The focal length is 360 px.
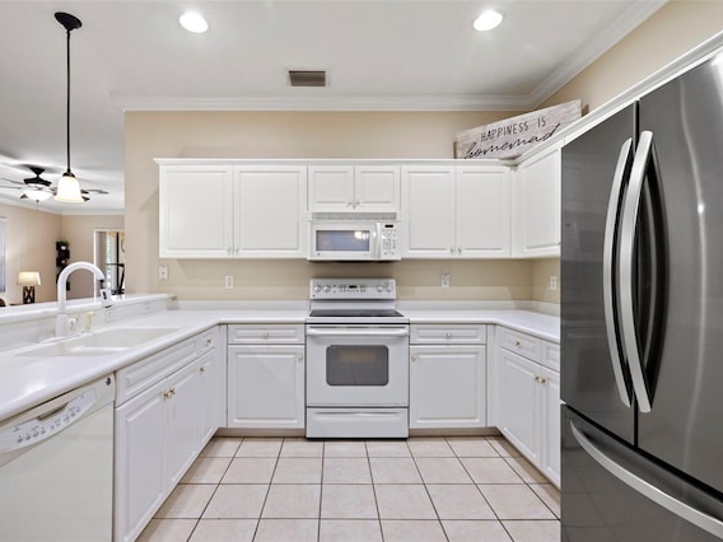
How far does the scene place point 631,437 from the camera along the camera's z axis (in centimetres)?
97

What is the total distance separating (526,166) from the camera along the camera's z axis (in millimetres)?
2800

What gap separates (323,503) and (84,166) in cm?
590

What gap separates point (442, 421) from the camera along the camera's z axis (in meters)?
2.65

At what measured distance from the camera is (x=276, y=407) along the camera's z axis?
8.71 ft

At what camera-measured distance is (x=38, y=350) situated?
5.49 ft

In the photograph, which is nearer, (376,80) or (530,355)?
(530,355)

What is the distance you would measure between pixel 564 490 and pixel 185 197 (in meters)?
3.06

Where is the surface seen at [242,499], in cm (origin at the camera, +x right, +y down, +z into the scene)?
(-64, 124, 199)

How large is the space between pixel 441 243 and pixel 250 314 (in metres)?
1.64

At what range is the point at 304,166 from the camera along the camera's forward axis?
9.75ft

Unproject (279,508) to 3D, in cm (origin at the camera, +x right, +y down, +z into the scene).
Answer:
(-43, 124, 191)

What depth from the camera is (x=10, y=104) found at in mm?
3438

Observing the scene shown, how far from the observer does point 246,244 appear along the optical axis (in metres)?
2.99

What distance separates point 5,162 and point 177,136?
153 inches

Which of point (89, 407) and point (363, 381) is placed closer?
point (89, 407)

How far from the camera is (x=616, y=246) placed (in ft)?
3.19

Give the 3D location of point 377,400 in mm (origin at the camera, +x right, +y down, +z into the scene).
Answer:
(118, 939, 2645)

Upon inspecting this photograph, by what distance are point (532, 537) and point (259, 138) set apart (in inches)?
133

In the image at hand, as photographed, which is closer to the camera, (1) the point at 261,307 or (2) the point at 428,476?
(2) the point at 428,476

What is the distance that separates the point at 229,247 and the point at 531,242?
7.79ft

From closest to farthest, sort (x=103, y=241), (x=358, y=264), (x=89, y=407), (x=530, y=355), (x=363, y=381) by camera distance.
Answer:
(x=89, y=407), (x=530, y=355), (x=363, y=381), (x=358, y=264), (x=103, y=241)

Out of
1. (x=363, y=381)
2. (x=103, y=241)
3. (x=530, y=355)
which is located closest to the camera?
(x=530, y=355)
